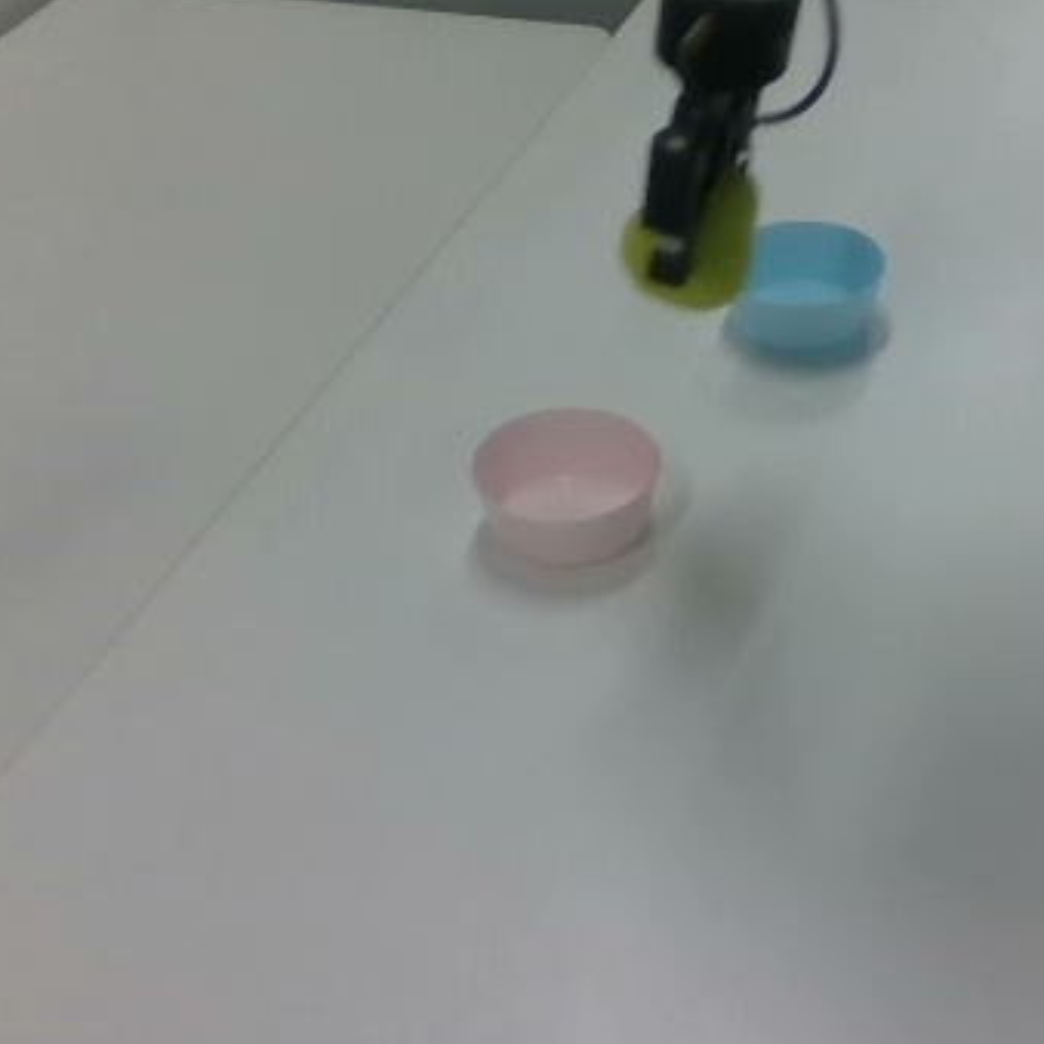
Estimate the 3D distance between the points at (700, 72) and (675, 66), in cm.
1.5
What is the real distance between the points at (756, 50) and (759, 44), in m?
0.004
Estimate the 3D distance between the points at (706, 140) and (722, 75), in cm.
3.8
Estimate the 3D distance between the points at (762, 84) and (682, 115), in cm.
4.5
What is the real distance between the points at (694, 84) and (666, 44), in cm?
2.6
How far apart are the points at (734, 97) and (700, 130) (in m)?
0.045
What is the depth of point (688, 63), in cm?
98.0
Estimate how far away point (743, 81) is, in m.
0.981
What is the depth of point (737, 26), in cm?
96.1
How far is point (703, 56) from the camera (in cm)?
97.4
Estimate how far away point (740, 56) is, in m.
0.971
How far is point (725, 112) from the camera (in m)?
1.013
